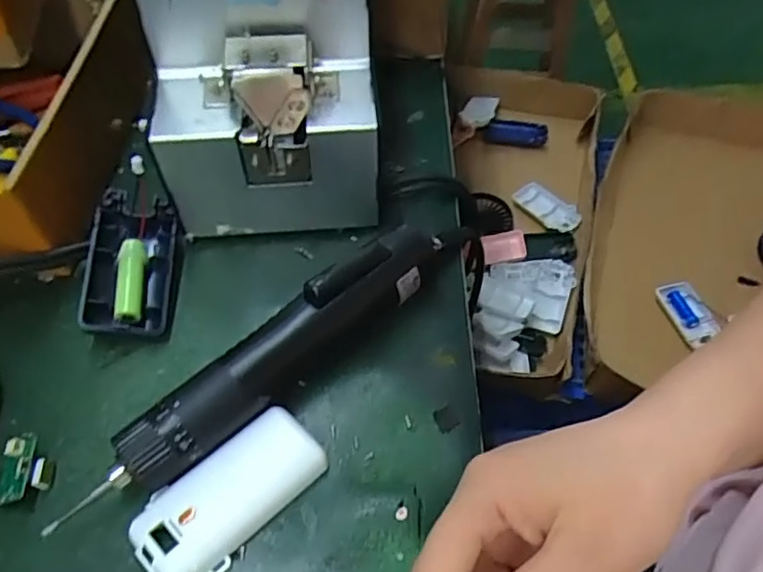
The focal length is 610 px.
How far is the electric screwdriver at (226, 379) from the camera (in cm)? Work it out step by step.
Edge pixels: (44, 535), (427, 235)
Real size parallel to the image plane ≈ 25.0 cm
Apparent size = √((427 - 44)² + (535 - 235)²) = 487 px
Depth = focal length · real size / apparent size = 610 · 25.0 / 487 = 31.3 cm
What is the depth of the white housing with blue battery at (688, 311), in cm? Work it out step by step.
Edge pixels: (666, 284), (708, 340)
Real size parallel to the image plane ≈ 8.6 cm
Apparent size = √((708 - 666)² + (340 - 284)²) = 70 px
Depth = focal length · real size / apparent size = 610 · 8.6 / 70 = 74.9 cm
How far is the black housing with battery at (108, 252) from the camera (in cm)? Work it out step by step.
Edge pixels: (123, 191), (100, 334)
Real size parallel to the image plane ≈ 8.4 cm
Apparent size = √((123 - 100)² + (334 - 191)²) = 145 px
Depth = focal length · real size / apparent size = 610 · 8.4 / 145 = 35.3 cm
